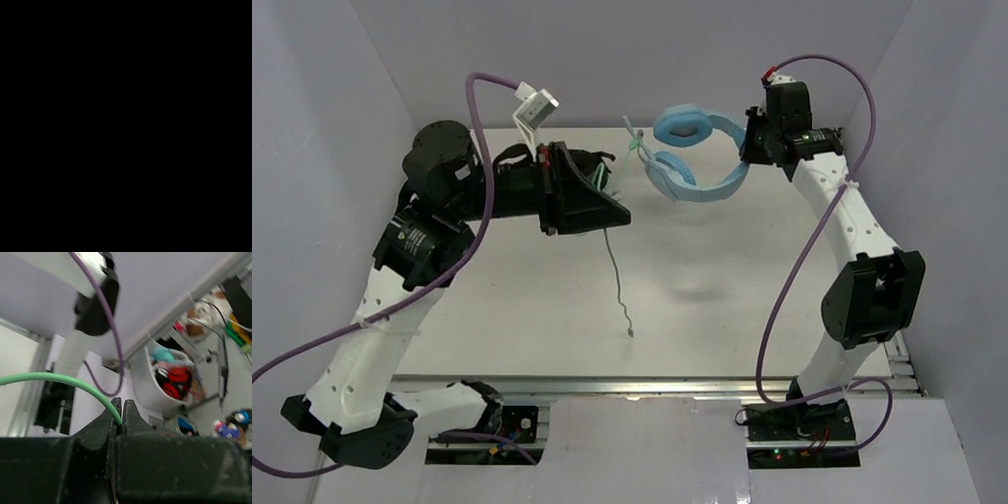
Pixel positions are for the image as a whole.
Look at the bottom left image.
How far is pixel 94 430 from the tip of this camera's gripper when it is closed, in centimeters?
6.3

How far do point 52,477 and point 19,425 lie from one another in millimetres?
618

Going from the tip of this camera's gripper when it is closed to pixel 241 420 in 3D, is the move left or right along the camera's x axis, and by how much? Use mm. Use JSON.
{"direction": "right", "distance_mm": 356}

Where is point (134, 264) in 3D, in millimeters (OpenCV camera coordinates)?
(25, -347, 628)

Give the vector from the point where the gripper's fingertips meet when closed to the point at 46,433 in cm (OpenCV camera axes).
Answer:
(-23.1, 14.3, 45.1)

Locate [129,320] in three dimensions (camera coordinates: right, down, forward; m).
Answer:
(0.016, -0.222, 0.798)

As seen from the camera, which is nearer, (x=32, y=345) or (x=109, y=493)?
(x=109, y=493)

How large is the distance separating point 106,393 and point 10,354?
36.8 centimetres

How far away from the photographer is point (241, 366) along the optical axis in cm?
235.8

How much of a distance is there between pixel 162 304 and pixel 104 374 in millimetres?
368

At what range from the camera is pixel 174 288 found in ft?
2.298

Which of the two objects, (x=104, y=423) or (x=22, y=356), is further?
(x=22, y=356)

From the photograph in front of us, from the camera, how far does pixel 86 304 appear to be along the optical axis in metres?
0.365

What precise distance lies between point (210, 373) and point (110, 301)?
7.459 feet

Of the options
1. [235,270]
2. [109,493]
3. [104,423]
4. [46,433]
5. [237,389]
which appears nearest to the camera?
[109,493]

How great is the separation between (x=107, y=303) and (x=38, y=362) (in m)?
0.465

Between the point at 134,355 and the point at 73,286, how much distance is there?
1.875 ft

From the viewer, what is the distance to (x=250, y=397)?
2.111 m

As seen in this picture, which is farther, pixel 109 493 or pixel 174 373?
pixel 174 373

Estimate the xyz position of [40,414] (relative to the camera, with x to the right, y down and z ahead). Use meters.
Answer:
(-0.254, 0.107, 0.618)

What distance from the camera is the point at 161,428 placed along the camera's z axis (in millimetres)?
919

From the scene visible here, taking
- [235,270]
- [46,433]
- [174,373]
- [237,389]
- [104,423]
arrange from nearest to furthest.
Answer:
[104,423] → [46,433] → [235,270] → [174,373] → [237,389]

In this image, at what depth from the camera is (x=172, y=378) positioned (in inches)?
35.08

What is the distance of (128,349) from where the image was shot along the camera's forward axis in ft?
2.953

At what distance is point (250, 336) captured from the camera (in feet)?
8.484

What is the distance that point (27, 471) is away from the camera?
0.103 feet

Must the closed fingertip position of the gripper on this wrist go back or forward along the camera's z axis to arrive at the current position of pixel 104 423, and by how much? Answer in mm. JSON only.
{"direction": "back", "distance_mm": 53}
